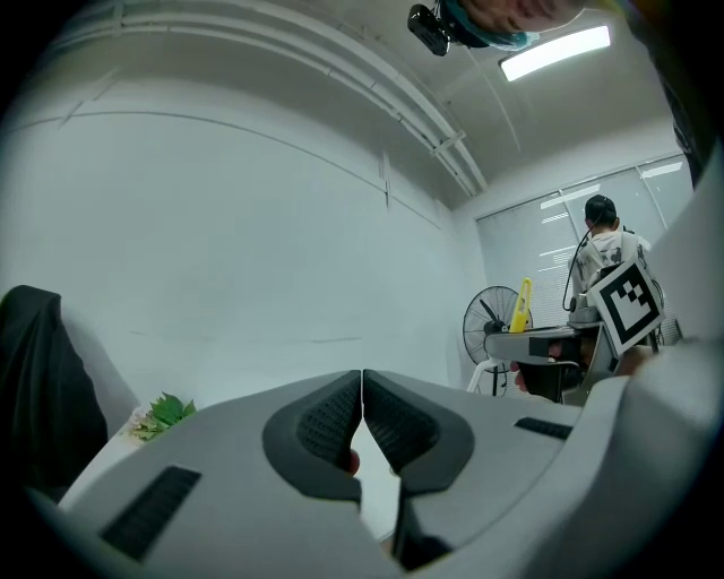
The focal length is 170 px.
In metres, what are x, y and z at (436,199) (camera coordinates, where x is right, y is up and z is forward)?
(0.974, 1.174, 2.019)

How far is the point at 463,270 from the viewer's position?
6.742 feet

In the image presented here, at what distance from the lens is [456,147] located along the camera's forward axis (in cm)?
134.0

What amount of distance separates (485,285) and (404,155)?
6.232 feet

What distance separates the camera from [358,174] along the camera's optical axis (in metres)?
1.178

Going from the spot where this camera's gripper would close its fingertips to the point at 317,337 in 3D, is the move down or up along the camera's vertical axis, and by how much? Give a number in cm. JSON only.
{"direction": "down", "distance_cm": 18.8}

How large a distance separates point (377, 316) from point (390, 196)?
40.87 inches

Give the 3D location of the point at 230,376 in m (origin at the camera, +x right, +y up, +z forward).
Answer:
(-0.527, -0.352, 0.536)

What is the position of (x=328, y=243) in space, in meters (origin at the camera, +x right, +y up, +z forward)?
(-0.189, 0.247, 0.925)

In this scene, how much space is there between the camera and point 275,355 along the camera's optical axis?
26.09 inches

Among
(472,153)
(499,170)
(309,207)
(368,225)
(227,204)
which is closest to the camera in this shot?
(227,204)

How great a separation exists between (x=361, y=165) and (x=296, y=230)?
0.902 meters

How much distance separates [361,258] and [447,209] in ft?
6.261

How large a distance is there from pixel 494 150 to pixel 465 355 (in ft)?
9.854

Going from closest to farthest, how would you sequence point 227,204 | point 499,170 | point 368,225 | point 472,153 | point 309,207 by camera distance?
point 227,204, point 309,207, point 368,225, point 499,170, point 472,153

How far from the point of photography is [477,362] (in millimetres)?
1319

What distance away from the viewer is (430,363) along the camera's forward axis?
1.314 meters

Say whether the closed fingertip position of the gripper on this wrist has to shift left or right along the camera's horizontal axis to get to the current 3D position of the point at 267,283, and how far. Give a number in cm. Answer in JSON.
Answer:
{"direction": "left", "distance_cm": 42.8}

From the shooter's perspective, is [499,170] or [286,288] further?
[499,170]

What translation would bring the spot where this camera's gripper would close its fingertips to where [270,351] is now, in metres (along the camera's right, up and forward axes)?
(-0.400, -0.218, 0.545)

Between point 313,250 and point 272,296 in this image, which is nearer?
point 272,296

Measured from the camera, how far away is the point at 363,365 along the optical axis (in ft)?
3.022

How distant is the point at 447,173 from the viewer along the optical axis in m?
2.348

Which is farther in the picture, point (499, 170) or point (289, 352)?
point (499, 170)

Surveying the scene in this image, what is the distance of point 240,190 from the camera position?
664mm

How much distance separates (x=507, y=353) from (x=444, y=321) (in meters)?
1.561

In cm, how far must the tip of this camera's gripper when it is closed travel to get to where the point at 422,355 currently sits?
134.0
